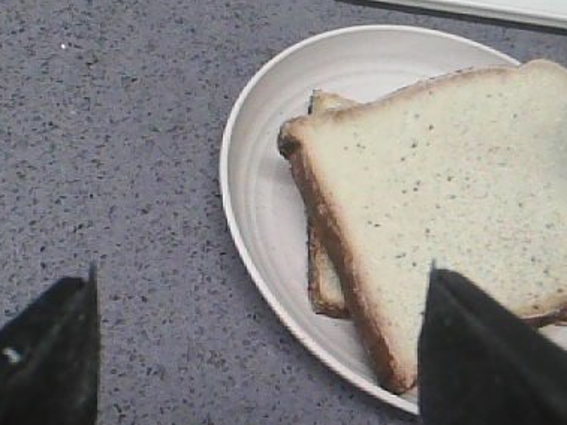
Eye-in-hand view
Operator: Let me know the depth of point (557, 189). Answer in cm.
Robot: 30.3 centimetres
Operator: Checking: how far is point (539, 86) from my camera right now, in cm?
Robot: 32.2 centimetres
Operator: The sandwich at (458, 213) or point (228, 14): which one is nearer the camera?
Robot: the sandwich at (458, 213)
Operator: What depth does the camera see point (196, 47) at, in cm?
Robot: 36.4 centimetres
Operator: What's the as-the-crow-flies distance from the sandwich at (458, 213) to point (228, 14), in cm?
Robot: 16.9 centimetres
Operator: Depth to point (180, 139), please. Answer in cm.
Robot: 33.2 centimetres
